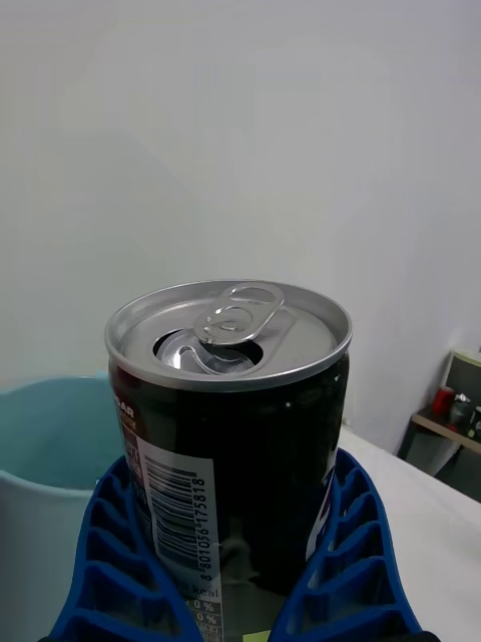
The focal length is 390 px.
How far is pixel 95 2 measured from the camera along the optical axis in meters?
0.293

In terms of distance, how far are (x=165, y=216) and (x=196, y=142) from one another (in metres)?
0.080

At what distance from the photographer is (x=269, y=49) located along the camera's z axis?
1.386ft

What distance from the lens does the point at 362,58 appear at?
1.779 ft

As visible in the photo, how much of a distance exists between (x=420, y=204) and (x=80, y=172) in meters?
0.750

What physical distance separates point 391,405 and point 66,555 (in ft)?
3.733

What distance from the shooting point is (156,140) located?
0.363m

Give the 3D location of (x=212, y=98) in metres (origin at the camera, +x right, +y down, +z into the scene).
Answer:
(-0.026, -0.225, 0.393)

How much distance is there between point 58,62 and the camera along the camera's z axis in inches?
11.35

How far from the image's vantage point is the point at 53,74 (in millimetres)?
288

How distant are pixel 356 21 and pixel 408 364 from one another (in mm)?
939

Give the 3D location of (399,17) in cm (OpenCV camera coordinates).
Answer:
(23.6, -45.0, 57.5)

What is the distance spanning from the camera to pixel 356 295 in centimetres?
77.3

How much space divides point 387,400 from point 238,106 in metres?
0.981

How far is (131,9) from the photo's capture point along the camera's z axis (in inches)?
12.29

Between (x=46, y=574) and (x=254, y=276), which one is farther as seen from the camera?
(x=254, y=276)

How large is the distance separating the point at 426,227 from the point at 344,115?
0.466 metres

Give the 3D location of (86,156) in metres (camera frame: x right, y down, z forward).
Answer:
(-0.126, -0.137, 0.324)

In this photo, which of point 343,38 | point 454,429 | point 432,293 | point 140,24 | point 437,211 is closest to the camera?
point 140,24

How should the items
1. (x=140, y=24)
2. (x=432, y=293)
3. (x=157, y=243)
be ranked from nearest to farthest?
(x=140, y=24)
(x=157, y=243)
(x=432, y=293)

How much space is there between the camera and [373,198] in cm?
68.9

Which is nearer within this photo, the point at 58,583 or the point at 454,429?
the point at 58,583

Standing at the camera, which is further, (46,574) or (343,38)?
(343,38)
